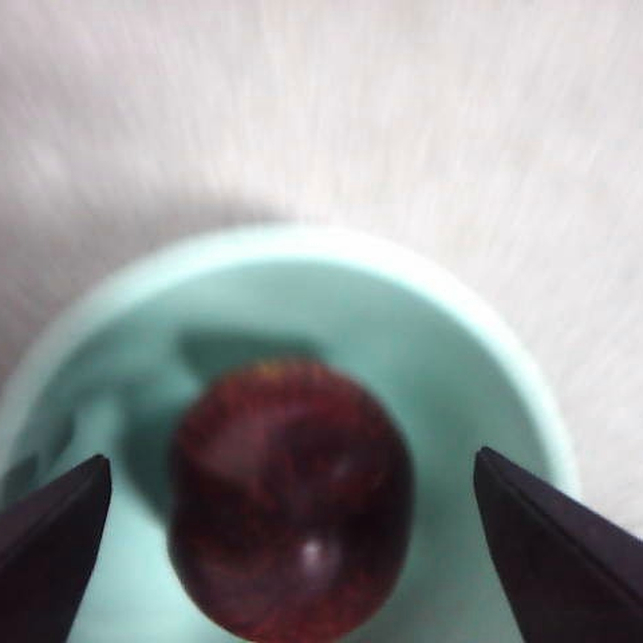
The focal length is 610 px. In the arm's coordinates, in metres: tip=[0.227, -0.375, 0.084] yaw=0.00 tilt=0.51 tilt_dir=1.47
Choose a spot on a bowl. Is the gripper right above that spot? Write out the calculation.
Bowl: pixel (219, 302)
Going straight down, the gripper lands at: (300, 468)
Error right in the picture ≈ -0.018 m
Error up in the picture ≈ 0.038 m
Picture right, in the arm's axes = (cos(yaw), sin(yaw)) = (cos(0.00), sin(0.00)) = (1.000, 0.000)
Picture up, in the arm's axes = (-sin(yaw), cos(yaw)) = (0.000, 1.000)
Move = error right × picture right + error up × picture up = -0.018 × (1.000, 0.000) + 0.038 × (0.000, 1.000) = (-0.018, 0.038) m
New position = tip + move = (0.227, -0.375) + (-0.018, 0.038) = (0.209, -0.337) m
Length of the move = √((-0.018)² + 0.038²) = 0.042 m
Lined up (within 0.02 m)? 0.042 ≥ 0.02, so no
